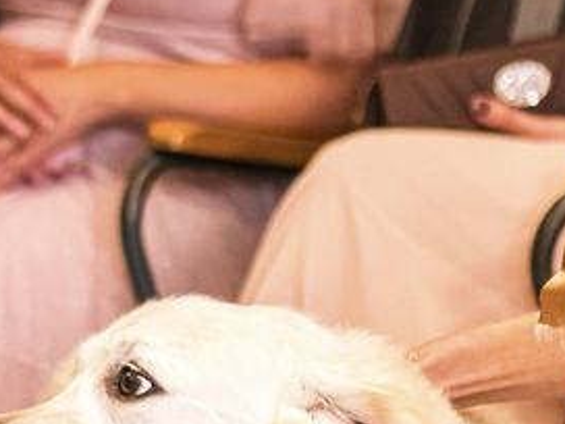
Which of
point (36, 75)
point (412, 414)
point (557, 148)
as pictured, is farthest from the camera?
point (36, 75)

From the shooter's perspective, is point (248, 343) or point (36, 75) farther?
point (36, 75)

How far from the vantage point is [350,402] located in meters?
1.76

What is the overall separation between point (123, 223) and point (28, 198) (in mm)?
246

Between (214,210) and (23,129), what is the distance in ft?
0.96

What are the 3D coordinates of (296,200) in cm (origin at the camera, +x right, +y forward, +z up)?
(2, 264, 1)

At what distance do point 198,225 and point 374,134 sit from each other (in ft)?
1.49

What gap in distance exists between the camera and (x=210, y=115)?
3.03 m

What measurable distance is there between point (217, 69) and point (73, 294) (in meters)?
0.39

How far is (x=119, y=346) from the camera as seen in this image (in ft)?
6.04

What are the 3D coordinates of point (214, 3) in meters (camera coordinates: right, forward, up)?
(-0.10, 3.15, 0.30)

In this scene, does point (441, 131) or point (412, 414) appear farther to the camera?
point (441, 131)

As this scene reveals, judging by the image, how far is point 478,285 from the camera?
2494mm

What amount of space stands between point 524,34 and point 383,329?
655 millimetres

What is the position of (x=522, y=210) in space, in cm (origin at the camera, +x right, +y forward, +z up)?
(28, 248, 0)

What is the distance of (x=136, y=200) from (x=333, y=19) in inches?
18.3

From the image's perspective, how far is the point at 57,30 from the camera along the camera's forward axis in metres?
3.25

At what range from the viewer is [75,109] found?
304cm

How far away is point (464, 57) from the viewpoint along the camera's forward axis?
2718mm

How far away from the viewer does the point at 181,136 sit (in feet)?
9.21

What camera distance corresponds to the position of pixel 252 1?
312cm

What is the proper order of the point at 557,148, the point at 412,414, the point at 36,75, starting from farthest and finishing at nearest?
the point at 36,75 > the point at 557,148 > the point at 412,414

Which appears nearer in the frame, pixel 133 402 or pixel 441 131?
pixel 133 402
